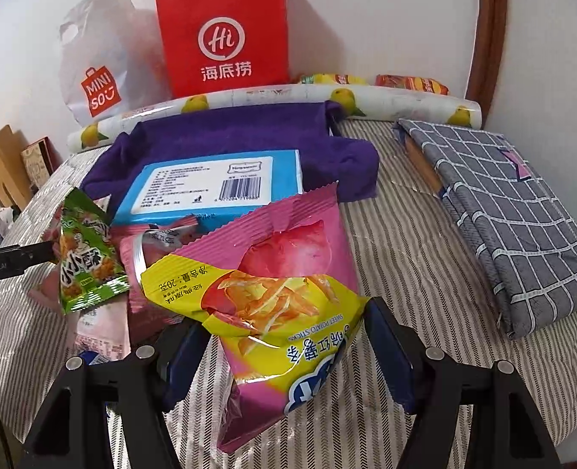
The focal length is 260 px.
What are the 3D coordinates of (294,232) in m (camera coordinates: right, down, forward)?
(0.003, -0.001, 0.120)

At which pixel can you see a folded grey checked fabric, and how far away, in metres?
(511, 215), 0.212 metres

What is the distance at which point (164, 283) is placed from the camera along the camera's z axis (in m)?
0.10

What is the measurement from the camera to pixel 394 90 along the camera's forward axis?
391mm

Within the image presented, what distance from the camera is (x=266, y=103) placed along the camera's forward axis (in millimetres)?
393

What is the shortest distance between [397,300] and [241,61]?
17.43 inches

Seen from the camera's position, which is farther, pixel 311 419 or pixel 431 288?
pixel 431 288

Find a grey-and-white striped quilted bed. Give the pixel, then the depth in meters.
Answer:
(413, 274), 0.201 meters

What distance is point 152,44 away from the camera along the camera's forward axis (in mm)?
380

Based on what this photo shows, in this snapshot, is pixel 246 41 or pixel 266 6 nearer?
pixel 266 6

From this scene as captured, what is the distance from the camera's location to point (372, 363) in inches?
6.10

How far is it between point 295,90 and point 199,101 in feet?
0.53

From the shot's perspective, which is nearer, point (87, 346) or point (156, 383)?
point (156, 383)

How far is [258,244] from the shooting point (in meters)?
0.12

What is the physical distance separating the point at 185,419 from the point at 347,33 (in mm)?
655

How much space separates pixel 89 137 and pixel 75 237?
0.42 m

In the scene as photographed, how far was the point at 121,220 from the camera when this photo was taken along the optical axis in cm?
17.9

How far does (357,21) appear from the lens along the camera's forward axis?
40.6cm

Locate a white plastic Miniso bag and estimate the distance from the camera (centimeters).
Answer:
(101, 61), 31.7 centimeters

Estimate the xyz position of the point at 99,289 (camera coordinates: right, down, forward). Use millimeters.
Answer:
(-126, 37, 139)

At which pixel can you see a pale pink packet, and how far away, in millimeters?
[149,257], 148 millimeters

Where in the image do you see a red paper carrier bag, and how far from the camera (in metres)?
[225,35], 0.348 metres

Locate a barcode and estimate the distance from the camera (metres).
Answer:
[240,188], 0.192 metres
